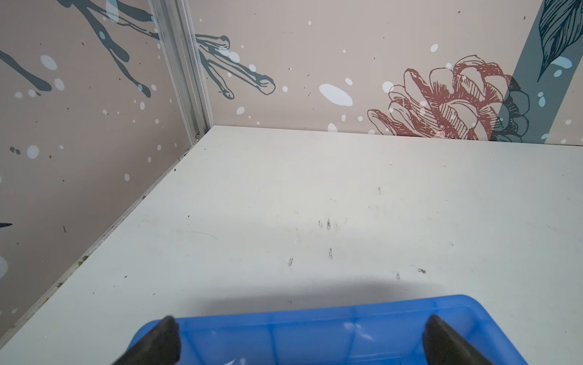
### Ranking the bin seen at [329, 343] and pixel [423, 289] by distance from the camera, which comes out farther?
Pixel [423, 289]

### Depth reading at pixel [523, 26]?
355 millimetres

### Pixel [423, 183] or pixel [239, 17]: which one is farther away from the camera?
Pixel [239, 17]

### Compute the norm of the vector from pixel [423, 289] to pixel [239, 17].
443 millimetres

